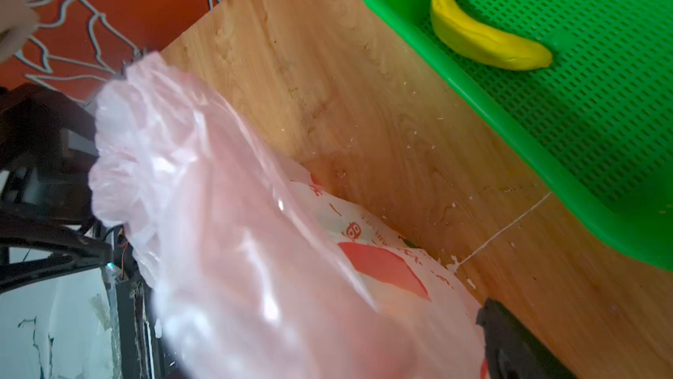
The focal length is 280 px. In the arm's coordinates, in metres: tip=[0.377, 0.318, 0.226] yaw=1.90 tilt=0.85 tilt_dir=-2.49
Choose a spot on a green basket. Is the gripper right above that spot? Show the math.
Green basket: at (639, 124)
Where the gripper would land: (434, 277)
Gap right in the image ~ 0.192 m
Gap up in the image ~ 0.122 m
Image right, in the arm's axes = (cos(yaw), sin(yaw)) = (cos(1.90), sin(1.90)) = (-0.323, 0.946)
Image up, in the arm's axes = (-sin(yaw), cos(yaw)) = (-0.946, -0.323)
Move = gap right * image right + gap up * image up = 0.192 * (-0.323, 0.946) + 0.122 * (-0.946, -0.323) = (-0.177, 0.142) m
New position = tip + move = (0.377, 0.318) + (-0.177, 0.142) = (0.200, 0.460) m
Length of the move = sqrt((-0.177)**2 + 0.142**2) = 0.227 m
Lined up (within 0.02 m)? 0.227 >= 0.02, so no
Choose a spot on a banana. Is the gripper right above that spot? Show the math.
Banana: at (499, 49)
Where the gripper would land: (434, 277)
Gap right in the image ~ 0.085 m
Gap up in the image ~ 0.203 m
Image right, in the arm's axes = (cos(yaw), sin(yaw)) = (cos(1.90), sin(1.90)) = (-0.323, 0.946)
Image up, in the arm's axes = (-sin(yaw), cos(yaw)) = (-0.946, -0.323)
Move = gap right * image right + gap up * image up = 0.085 * (-0.323, 0.946) + 0.203 * (-0.946, -0.323) = (-0.219, 0.015) m
New position = tip + move = (0.377, 0.318) + (-0.219, 0.015) = (0.158, 0.333) m
Length of the move = sqrt((-0.219)**2 + 0.015**2) = 0.220 m
Lined up (within 0.02 m)? 0.220 >= 0.02, so no
